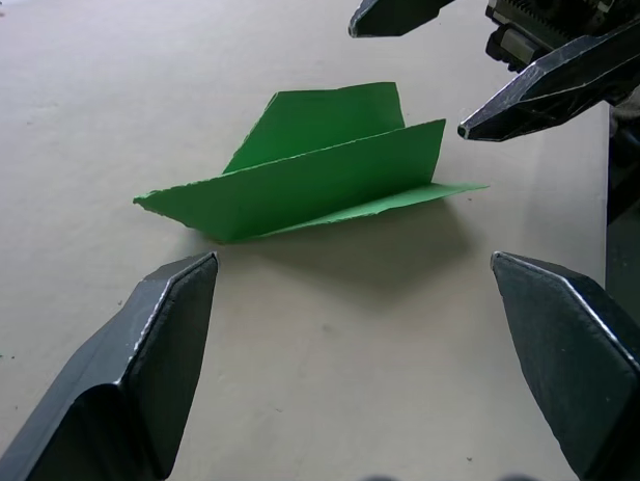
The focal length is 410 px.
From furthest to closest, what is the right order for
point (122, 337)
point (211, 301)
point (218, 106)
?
1. point (218, 106)
2. point (211, 301)
3. point (122, 337)

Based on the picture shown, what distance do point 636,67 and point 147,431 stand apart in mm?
185

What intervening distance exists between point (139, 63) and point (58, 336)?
0.145 metres

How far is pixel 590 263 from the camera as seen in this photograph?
22.3cm

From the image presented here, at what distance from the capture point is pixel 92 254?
0.468 ft

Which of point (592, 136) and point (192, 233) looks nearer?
point (192, 233)

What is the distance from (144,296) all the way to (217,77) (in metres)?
0.178

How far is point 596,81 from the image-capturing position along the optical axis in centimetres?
13.8

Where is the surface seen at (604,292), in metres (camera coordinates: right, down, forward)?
(0.052, 0.009, 0.073)

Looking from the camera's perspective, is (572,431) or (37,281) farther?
(37,281)

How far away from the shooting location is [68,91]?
0.182 m

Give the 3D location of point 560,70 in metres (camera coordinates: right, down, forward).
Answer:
(0.081, -0.057, 0.135)

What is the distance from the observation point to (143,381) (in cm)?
6.1

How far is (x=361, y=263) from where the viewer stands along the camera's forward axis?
179 mm

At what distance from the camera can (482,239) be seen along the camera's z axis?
0.211 metres

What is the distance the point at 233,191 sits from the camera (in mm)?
145

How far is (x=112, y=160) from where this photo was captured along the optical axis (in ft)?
0.549

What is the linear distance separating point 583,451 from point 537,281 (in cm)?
3.1

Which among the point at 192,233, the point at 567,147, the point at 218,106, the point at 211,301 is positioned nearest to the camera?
the point at 211,301

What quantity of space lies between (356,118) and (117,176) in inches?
4.17

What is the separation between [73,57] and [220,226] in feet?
0.404

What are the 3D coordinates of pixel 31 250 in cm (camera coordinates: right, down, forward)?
(-9.7, 0.3, 13.7)

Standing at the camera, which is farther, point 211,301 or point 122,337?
point 211,301
